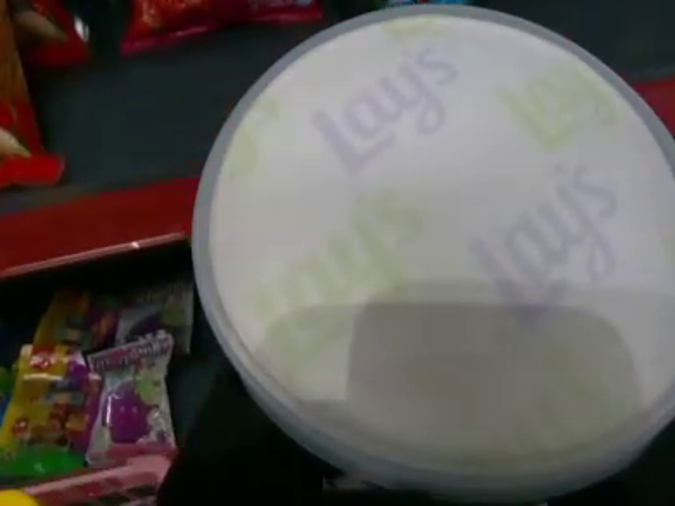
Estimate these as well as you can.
1. Compare the depth of point (x=125, y=178) and point (x=119, y=107); which is closer to the camera? Format: JSON
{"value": "point (x=125, y=178)"}
2. Could you estimate how far point (x=71, y=202) is from the camera? Give it in centimetres. Format: JSON
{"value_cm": 36.5}
3. How far into the scene is point (x=173, y=196), counting from the camera? Give it in centimetres. Format: JSON
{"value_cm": 36.6}
